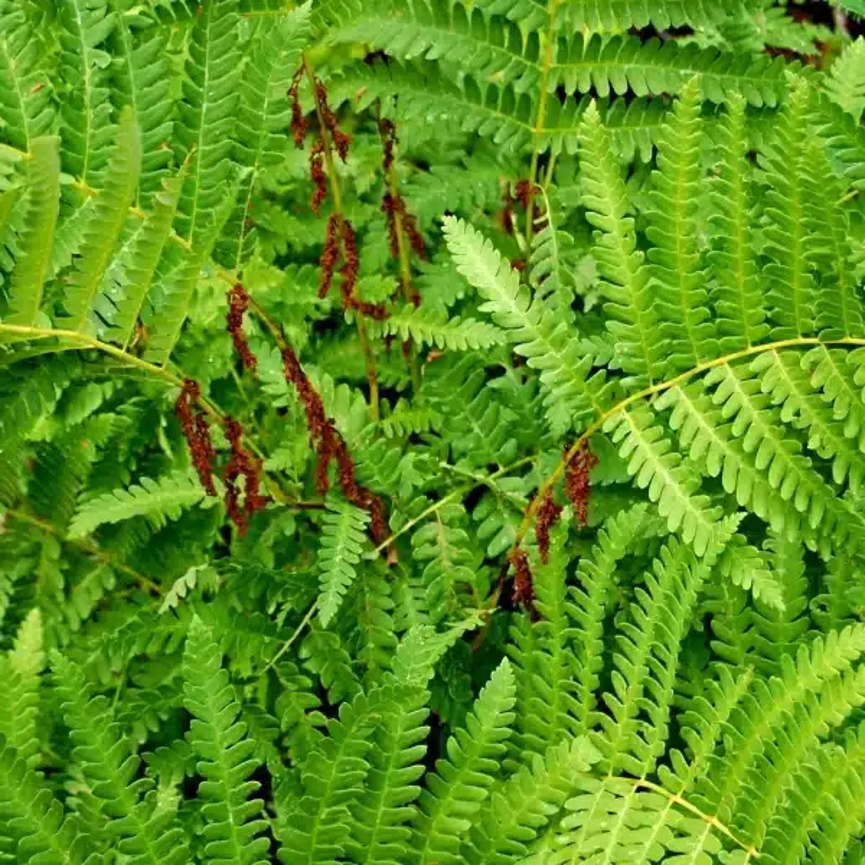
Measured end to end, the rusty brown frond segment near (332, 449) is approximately 2.7 inches.
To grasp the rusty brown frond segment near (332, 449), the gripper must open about 0.4 inches.
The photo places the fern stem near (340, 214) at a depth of 22.2 inches.
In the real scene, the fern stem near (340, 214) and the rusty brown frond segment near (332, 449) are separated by 3.5 inches, point to point.
